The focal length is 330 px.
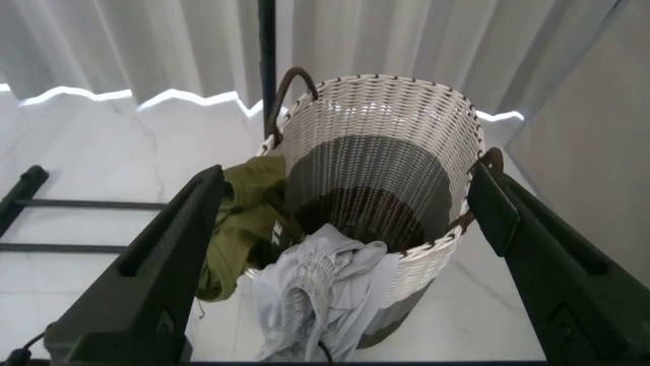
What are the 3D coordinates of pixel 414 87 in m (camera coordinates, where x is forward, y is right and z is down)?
(0.670, 0.187, -0.195)

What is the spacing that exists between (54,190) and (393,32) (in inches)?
46.59

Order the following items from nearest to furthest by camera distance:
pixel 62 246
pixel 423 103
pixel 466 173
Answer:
pixel 466 173
pixel 423 103
pixel 62 246

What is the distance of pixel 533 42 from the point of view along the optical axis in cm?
116.4

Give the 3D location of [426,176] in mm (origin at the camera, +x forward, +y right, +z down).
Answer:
(761, 238, -16)

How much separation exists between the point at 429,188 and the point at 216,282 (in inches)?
21.22

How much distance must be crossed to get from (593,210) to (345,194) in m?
0.739

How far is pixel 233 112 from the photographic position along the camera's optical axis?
127.3 cm

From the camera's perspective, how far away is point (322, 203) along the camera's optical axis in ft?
2.675

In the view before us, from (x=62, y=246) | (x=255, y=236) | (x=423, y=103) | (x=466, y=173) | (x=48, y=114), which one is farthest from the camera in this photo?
(x=48, y=114)

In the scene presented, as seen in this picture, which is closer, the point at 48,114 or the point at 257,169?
the point at 257,169

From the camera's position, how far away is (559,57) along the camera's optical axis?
119.1cm

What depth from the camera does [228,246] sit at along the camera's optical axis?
36.8cm

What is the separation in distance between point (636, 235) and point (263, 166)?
0.987 meters

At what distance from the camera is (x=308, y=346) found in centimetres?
33.7

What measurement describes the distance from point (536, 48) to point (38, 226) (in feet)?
5.550

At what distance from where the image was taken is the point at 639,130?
0.850 m

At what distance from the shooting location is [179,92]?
1279mm

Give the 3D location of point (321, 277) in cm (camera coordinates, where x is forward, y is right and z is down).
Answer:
(30.1, -0.2, 8.6)

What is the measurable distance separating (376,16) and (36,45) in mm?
1205

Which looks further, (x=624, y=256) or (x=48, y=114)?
(x=48, y=114)

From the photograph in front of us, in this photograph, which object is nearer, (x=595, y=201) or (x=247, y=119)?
(x=595, y=201)

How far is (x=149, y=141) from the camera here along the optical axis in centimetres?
111.9
